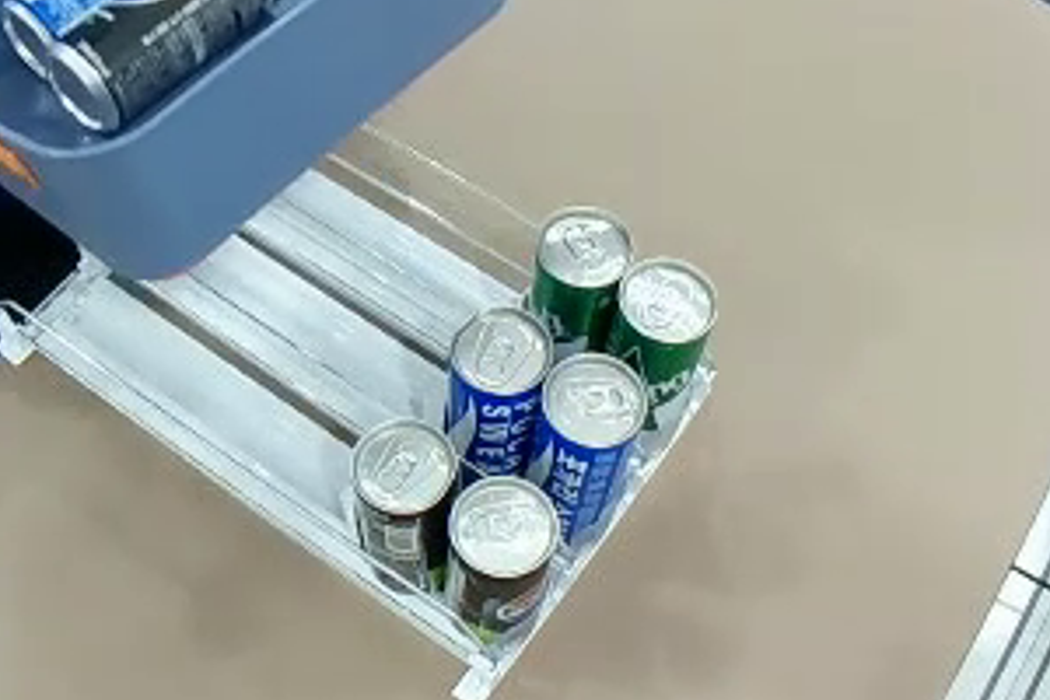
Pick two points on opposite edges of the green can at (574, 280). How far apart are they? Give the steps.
Physical size ~ 4.3 cm
Edges: (536, 273), (619, 290)
Size in pixels = sqrt((619 - 536)**2 + (290 - 273)**2) = 85 px
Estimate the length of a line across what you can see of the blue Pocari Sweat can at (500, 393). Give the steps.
Physical size ~ 4.7 cm
Edges: (449, 383), (542, 401)
Size in pixels = sqrt((542 - 449)**2 + (401 - 383)**2) = 95 px
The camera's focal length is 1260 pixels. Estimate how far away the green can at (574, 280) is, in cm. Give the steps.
Depth = focal length * physical size / size in pixels = 1260 * 4.3 / 85 = 63.7 cm
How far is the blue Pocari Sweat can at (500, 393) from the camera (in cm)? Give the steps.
Depth = focal length * physical size / size in pixels = 1260 * 4.7 / 95 = 62.3 cm
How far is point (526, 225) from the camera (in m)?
0.823
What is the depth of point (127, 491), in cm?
74.6
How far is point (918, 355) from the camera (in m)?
0.768
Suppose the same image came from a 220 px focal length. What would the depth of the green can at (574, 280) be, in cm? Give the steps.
Depth = focal length * physical size / size in pixels = 220 * 4.3 / 85 = 11.1 cm
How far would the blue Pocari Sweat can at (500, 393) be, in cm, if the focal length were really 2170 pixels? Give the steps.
Depth = focal length * physical size / size in pixels = 2170 * 4.7 / 95 = 107.4 cm
